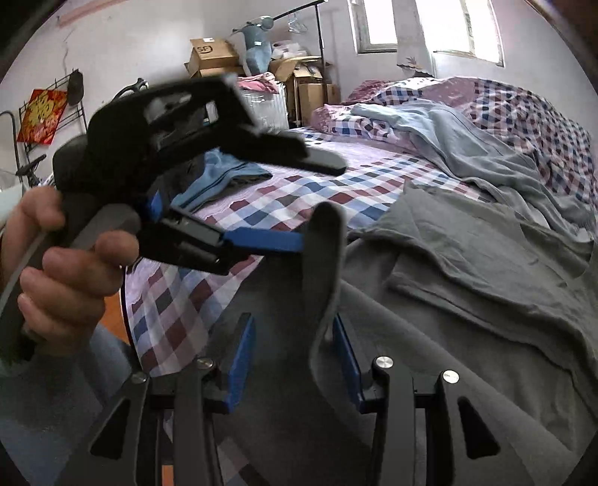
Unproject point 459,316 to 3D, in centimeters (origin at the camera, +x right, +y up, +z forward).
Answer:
(10.6, -3.7, 11.6)

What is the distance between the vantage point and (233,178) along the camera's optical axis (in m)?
0.306

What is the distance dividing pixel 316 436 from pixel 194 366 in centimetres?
7.0

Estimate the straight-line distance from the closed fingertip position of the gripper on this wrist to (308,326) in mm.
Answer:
8

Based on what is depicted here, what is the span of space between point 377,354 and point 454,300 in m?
0.085

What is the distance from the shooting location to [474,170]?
341 mm

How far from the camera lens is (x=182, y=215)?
14.1 cm

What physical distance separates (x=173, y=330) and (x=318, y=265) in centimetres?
15.8

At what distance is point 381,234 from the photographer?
0.177m

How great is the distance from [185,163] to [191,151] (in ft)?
0.280

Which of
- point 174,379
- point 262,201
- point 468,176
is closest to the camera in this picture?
point 174,379

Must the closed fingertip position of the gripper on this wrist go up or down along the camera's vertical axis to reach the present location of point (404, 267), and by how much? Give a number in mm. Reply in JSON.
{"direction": "up", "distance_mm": 30}

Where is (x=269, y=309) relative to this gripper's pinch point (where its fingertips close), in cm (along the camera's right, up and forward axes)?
(-1.7, 0.4, 1.4)

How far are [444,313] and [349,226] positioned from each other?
5.26 inches

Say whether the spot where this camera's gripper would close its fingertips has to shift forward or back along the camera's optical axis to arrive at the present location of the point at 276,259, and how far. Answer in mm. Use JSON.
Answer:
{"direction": "forward", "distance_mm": 36}

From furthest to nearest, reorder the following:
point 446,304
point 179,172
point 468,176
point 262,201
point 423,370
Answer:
point 468,176 > point 262,201 > point 179,172 > point 446,304 > point 423,370

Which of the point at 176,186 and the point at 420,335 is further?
the point at 176,186

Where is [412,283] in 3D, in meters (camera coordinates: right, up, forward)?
(0.082, -0.017, 0.144)

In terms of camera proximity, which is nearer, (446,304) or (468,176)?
(446,304)

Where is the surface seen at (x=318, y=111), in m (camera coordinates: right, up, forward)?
(0.098, 0.618, 0.812)

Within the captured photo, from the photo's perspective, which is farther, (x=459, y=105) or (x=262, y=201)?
(x=459, y=105)

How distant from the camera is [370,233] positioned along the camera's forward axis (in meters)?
0.187

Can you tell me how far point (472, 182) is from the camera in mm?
340

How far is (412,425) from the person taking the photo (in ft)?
0.152

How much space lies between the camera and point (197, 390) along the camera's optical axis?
61 millimetres

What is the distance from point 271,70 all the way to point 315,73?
294 mm

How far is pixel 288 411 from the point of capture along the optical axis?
0.334 ft
